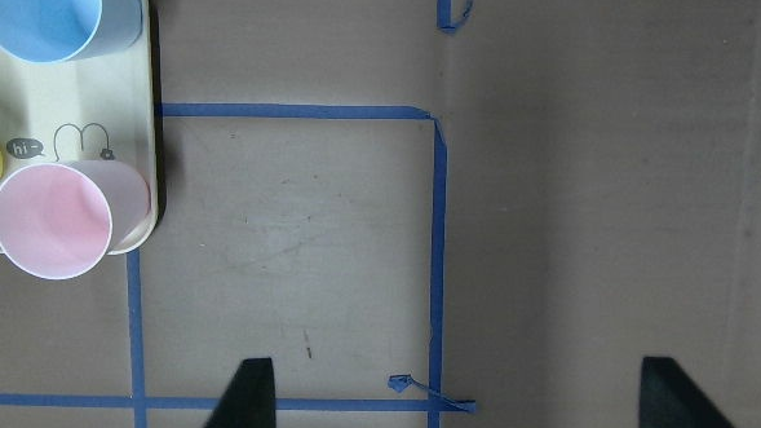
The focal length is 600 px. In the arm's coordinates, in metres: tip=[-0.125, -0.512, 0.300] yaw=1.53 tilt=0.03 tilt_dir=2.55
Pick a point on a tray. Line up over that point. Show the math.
Tray: pixel (84, 109)
Spot straight below the gripper: (429, 193)
Offset right in the picture ≈ -0.262 m
Offset up in the picture ≈ 0.072 m
Picture right, in the arm's axes = (cos(yaw), sin(yaw)) = (cos(1.53), sin(1.53)) = (0.041, 0.999)
Picture up, in the arm's axes = (-sin(yaw), cos(yaw)) = (-0.999, 0.041)
Move = offset right × picture right + offset up × picture up = -0.262 × (0.041, 0.999) + 0.072 × (-0.999, 0.041) = (-0.083, -0.259) m
Goal = tip + move = (-0.125, -0.512) + (-0.083, -0.259) = (-0.208, -0.771) m
Distance to move = √((-0.083)² + (-0.259)²) = 0.272 m
Already lined up (within 0.02 m)? 0.272 ≥ 0.02, so no
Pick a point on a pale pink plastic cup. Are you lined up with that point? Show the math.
Pale pink plastic cup: pixel (65, 212)
Spot straight below the gripper: (429, 193)
Offset right in the picture ≈ -0.270 m
Offset up in the picture ≈ -0.003 m
Picture right, in the arm's axes = (cos(yaw), sin(yaw)) = (cos(1.53), sin(1.53)) = (0.041, 0.999)
Picture up, in the arm's axes = (-sin(yaw), cos(yaw)) = (-0.999, 0.041)
Move = offset right × picture right + offset up × picture up = -0.270 × (0.041, 0.999) + (-0.003) × (-0.999, 0.041) = (-0.008, -0.270) m
Goal = tip + move = (-0.125, -0.512) + (-0.008, -0.270) = (-0.133, -0.782) m
Distance to move = √((-0.008)² + (-0.270)²) = 0.270 m
Lined up (within 0.02 m)? 0.270 ≥ 0.02, so no
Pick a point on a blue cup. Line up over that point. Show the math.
Blue cup: pixel (70, 5)
Spot straight below the gripper: (429, 193)
Offset right in the picture ≈ -0.262 m
Offset up in the picture ≈ 0.148 m
Picture right, in the arm's axes = (cos(yaw), sin(yaw)) = (cos(1.53), sin(1.53)) = (0.041, 0.999)
Picture up, in the arm's axes = (-sin(yaw), cos(yaw)) = (-0.999, 0.041)
Move = offset right × picture right + offset up × picture up = -0.262 × (0.041, 0.999) + 0.148 × (-0.999, 0.041) = (-0.159, -0.256) m
Goal = tip + move = (-0.125, -0.512) + (-0.159, -0.256) = (-0.284, -0.768) m
Distance to move = √((-0.159)² + (-0.256)²) = 0.301 m
Already lined up (within 0.02 m)? 0.301 ≥ 0.02, so no
